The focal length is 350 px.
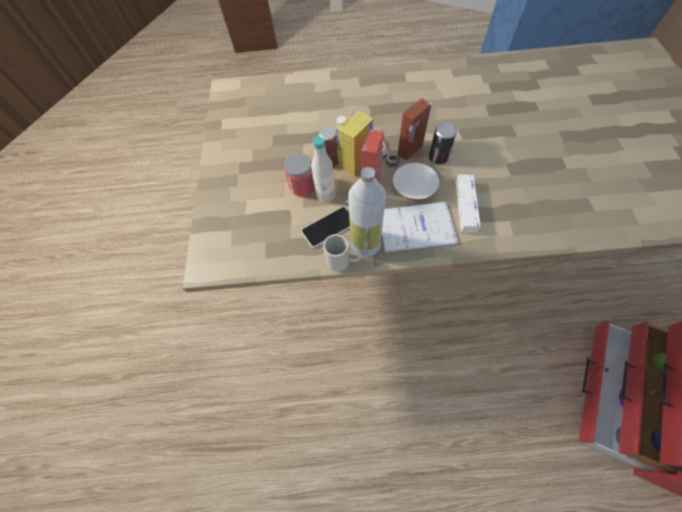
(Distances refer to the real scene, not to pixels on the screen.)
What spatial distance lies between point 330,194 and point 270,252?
0.833 feet

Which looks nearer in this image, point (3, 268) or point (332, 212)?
point (332, 212)

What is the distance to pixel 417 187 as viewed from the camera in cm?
111.6

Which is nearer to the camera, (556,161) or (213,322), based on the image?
(556,161)

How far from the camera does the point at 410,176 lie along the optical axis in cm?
113.8

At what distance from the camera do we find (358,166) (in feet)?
3.72

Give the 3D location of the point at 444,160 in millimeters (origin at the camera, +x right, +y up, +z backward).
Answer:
(337, 309, -1142)

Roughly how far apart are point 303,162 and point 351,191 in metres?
0.30

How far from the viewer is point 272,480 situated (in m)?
1.46

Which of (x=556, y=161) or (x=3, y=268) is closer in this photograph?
(x=556, y=161)

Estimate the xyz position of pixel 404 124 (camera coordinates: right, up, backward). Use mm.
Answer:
(192, 398, -1062)

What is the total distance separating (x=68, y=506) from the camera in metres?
1.45

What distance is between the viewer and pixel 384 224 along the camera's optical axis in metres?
1.05

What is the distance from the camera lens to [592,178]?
1.10 meters

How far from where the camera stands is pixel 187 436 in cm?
155.1

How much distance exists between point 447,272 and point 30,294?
7.401 ft

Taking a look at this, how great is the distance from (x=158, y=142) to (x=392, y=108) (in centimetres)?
182.5
